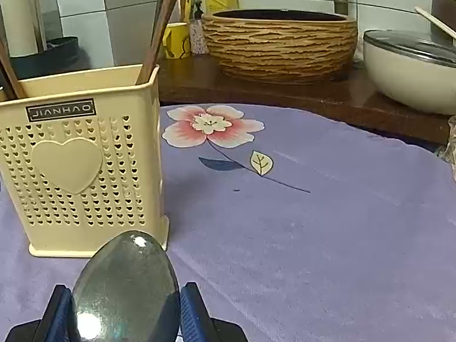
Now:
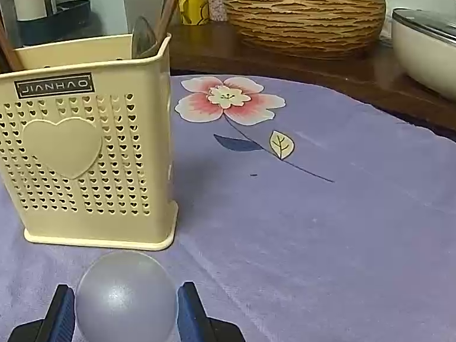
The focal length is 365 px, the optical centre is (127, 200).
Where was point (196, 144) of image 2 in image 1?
[182, 166]
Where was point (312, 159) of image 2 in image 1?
[290, 174]
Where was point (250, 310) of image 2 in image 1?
[238, 303]
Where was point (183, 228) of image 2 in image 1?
[174, 238]
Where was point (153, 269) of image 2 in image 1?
moved
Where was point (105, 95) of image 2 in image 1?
[105, 118]
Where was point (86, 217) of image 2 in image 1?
[87, 230]
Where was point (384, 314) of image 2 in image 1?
[362, 299]
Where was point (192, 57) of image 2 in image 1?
[175, 89]
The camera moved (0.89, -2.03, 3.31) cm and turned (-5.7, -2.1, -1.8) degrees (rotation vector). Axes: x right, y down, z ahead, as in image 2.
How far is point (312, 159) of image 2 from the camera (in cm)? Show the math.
Match in image 1: (290, 174)
Lens distortion: too large to triangulate
Estimated depth ≈ 35.2 cm
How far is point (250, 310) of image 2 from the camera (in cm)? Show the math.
Match in image 1: (238, 303)
Lens distortion: too large to triangulate
Estimated depth ≈ 23.0 cm
